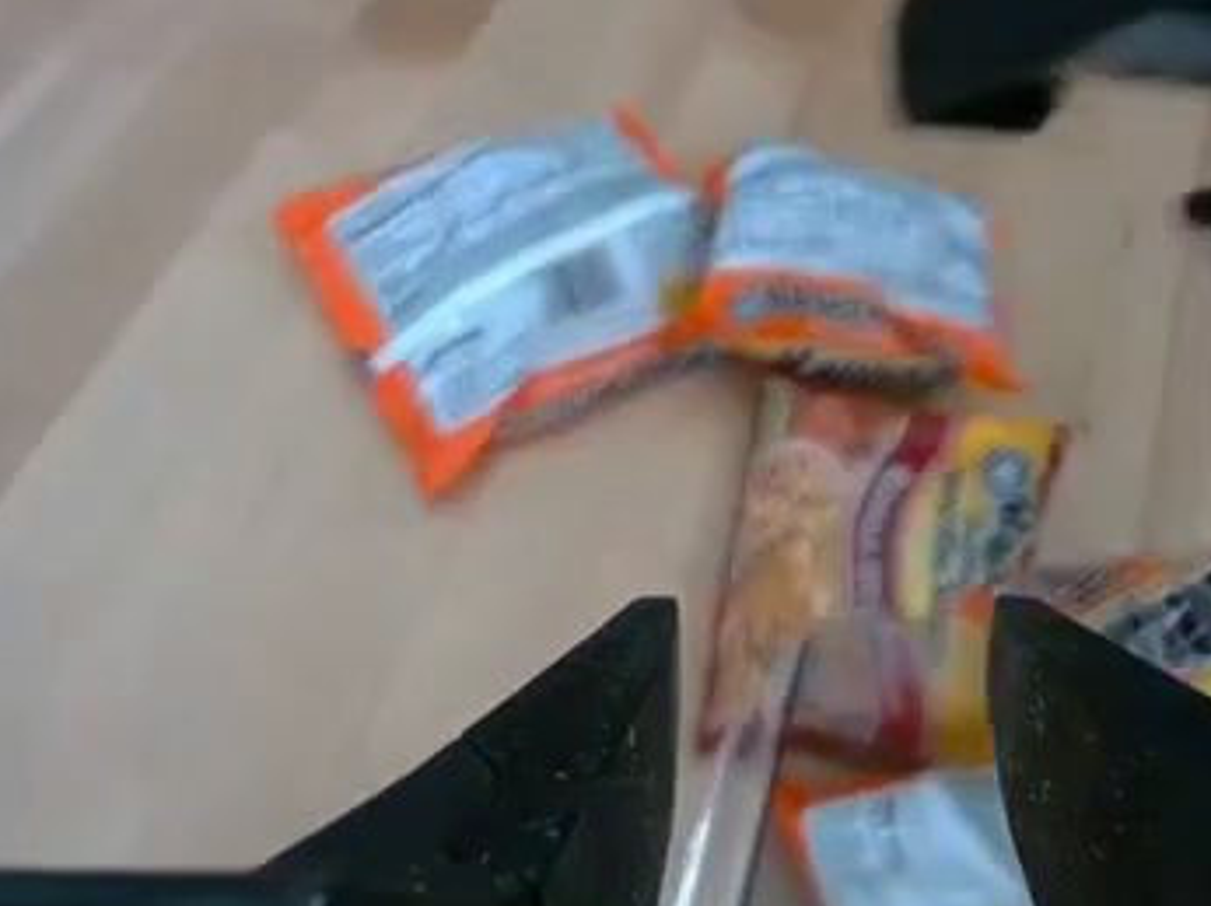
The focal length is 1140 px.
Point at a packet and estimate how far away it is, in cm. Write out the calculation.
Location: (498, 260)
Endpoints: (356, 352), (675, 185)
Size in pixels = sqrt((675 - 356)^2 + (352 - 185)^2) = 360 px
Actual size: about 13.2 cm
Distance = focal length * actual size / size in pixels = 1140 * 13.2 / 360 = 41.8 cm
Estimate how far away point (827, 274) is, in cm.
41.2
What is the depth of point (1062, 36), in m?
0.122
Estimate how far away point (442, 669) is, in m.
0.368
